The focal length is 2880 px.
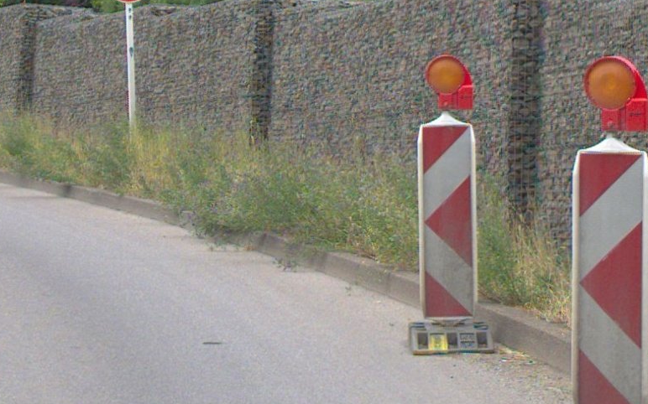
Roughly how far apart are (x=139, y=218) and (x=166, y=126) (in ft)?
9.16

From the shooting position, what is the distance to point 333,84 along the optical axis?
28169mm

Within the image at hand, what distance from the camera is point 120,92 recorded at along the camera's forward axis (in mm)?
35474

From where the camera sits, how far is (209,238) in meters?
24.6

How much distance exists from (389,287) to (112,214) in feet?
29.1

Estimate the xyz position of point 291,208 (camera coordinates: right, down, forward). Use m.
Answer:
(-0.24, 0.04, 21.21)

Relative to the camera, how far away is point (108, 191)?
1163 inches

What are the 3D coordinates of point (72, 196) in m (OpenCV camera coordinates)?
(-2.67, -0.05, 30.41)

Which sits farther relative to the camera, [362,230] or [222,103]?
[222,103]

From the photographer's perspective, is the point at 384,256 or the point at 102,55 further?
the point at 102,55

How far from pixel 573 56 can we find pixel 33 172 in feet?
49.7

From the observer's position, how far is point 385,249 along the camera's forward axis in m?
20.0

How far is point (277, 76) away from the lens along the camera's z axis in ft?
96.7

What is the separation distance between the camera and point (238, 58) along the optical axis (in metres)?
30.9

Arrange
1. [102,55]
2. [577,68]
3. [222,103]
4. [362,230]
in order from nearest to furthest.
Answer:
[577,68] → [362,230] → [222,103] → [102,55]

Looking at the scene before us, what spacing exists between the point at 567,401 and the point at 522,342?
221cm

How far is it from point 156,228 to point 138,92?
9001 mm

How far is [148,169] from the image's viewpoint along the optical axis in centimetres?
2884

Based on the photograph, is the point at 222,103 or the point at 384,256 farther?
the point at 222,103

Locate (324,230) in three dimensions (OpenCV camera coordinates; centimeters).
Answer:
(0, 21, 2102)

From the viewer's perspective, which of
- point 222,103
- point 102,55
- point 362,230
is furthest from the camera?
point 102,55

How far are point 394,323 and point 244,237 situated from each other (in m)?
6.87

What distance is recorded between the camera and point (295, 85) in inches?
1161
